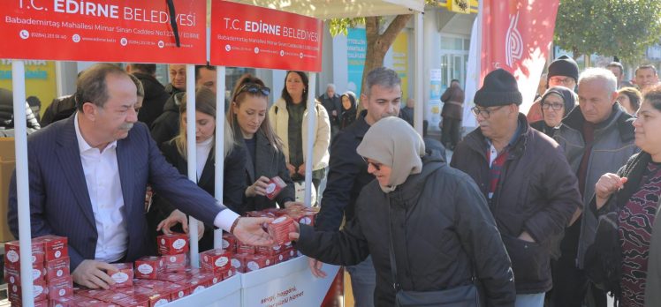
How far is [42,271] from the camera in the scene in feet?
7.81

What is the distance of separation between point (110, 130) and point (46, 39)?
1.44 ft

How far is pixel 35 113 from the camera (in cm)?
824

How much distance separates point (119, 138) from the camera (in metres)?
2.65

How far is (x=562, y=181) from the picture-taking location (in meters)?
3.08

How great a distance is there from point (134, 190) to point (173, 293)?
50 cm

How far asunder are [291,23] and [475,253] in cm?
164

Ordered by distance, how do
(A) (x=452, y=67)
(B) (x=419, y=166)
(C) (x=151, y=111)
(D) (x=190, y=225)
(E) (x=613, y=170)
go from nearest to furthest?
(B) (x=419, y=166) < (D) (x=190, y=225) < (E) (x=613, y=170) < (C) (x=151, y=111) < (A) (x=452, y=67)

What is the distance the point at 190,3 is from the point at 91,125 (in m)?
0.70

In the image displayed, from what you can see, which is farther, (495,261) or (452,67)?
(452,67)

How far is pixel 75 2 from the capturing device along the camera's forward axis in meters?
2.34

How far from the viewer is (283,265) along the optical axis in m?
3.11

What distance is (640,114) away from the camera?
9.87ft

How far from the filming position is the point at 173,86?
5.00 m

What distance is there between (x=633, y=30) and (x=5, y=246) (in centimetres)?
1798

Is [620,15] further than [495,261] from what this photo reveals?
Yes

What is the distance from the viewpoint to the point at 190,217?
9.82 ft

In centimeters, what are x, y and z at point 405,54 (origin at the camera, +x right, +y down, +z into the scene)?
(246, -327, 2072)

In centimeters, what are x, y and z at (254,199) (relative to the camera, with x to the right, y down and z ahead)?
(-45, 28, 377)

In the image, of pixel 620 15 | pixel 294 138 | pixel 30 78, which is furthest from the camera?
pixel 620 15

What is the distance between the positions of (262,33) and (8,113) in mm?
2777

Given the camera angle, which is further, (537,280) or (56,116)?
(56,116)

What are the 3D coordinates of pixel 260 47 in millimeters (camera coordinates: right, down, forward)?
(-359, -544, 3217)
